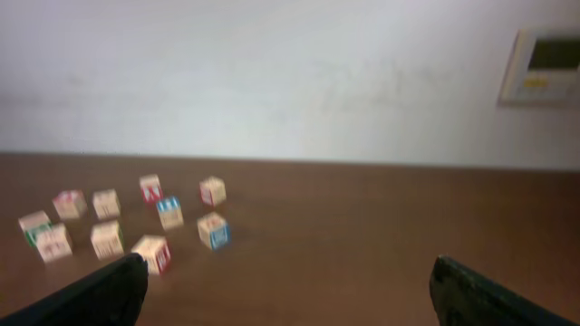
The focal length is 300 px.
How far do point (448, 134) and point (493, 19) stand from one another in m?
0.22

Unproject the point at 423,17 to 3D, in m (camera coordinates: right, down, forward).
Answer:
(0.243, -0.258, 0.520)

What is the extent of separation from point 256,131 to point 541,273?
518 millimetres

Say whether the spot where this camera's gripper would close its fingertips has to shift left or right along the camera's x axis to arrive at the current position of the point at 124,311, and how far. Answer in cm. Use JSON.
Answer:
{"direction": "left", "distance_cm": 4.6}

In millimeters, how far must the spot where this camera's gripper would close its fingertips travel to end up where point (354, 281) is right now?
286

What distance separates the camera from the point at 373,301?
321 millimetres

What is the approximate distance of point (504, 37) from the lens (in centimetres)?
51.9

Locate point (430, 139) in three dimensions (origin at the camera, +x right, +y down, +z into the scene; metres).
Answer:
(0.300, -0.048, 0.611)

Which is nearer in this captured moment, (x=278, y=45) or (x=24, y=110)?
(x=278, y=45)

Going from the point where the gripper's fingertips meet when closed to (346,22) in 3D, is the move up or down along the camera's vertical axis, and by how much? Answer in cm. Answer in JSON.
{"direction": "up", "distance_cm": 29.2}

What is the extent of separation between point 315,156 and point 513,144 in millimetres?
406

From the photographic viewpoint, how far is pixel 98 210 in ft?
1.51

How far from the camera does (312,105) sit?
0.61 metres

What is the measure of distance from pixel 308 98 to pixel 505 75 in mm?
369

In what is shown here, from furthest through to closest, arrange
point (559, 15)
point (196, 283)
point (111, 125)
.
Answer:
point (111, 125) > point (559, 15) > point (196, 283)

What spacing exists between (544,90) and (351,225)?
453 millimetres

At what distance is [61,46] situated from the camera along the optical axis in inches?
24.10

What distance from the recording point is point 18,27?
60.6 cm

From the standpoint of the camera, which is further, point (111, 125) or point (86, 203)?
point (111, 125)

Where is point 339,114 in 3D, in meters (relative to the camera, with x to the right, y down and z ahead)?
(0.108, -0.099, 0.611)

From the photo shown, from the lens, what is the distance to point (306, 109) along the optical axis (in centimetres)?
61.3

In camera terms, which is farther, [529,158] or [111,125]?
[111,125]

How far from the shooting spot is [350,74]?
1.886ft

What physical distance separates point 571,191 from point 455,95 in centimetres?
26.5

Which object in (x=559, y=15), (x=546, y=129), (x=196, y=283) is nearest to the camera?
(x=196, y=283)

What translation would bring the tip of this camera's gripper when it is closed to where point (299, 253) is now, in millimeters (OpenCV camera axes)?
(16, 87, 298)

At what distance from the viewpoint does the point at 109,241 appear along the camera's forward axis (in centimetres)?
38.2
